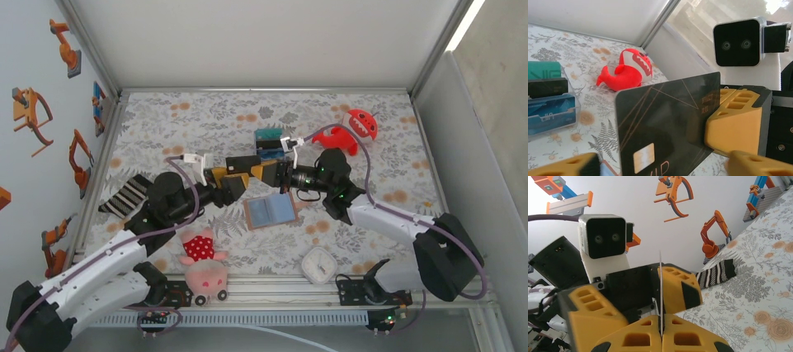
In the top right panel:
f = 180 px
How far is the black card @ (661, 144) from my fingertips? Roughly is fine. approximately 2 centimeters
